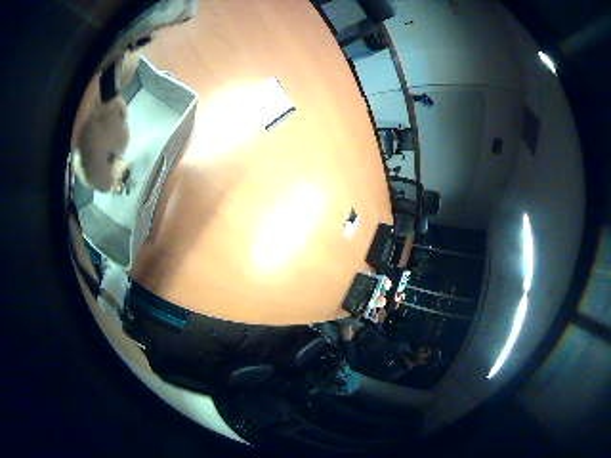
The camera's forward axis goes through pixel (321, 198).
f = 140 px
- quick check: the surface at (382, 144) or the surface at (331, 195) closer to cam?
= surface at (331, 195)
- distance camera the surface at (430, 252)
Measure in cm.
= 375.1
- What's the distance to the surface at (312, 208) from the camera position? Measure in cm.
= 63.4
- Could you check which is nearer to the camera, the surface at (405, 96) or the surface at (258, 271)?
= surface at (258, 271)
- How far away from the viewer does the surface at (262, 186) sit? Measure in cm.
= 45.0
